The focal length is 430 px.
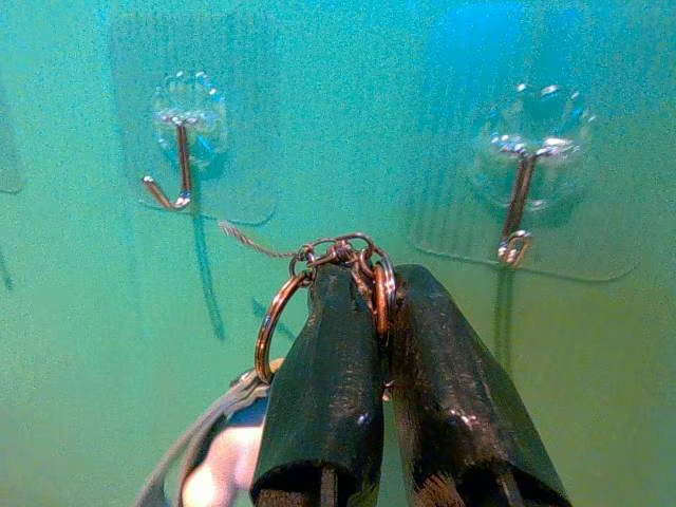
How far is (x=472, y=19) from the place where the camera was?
101mm

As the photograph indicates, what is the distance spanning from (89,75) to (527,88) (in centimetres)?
14.0

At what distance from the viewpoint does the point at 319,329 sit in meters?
0.07

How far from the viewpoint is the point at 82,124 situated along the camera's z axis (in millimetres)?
154

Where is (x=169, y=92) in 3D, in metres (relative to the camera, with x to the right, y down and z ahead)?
(-0.054, -0.050, 0.137)

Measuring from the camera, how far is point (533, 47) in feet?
0.32

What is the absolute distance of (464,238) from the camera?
116mm

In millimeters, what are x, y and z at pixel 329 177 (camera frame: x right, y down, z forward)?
(-3, -21, 127)

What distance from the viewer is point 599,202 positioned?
0.341ft

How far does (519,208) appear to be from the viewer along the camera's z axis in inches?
4.29

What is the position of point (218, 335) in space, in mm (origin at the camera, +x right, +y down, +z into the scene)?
(-45, 33, 163)

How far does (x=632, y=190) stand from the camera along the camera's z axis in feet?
0.33

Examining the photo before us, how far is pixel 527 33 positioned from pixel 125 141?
129 mm

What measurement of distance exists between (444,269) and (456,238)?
0.033ft

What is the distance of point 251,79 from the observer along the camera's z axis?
0.13 meters

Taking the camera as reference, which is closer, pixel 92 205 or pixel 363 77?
pixel 363 77

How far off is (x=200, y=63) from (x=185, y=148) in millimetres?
27

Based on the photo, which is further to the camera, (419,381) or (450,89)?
(450,89)

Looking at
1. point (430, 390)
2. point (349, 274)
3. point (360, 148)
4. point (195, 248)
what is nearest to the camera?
point (430, 390)

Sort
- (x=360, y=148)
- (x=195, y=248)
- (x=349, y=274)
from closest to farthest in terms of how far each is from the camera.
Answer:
(x=349, y=274) → (x=360, y=148) → (x=195, y=248)

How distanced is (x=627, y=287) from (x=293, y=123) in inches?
3.97

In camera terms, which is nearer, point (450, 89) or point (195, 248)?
point (450, 89)

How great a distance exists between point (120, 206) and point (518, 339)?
14.4cm
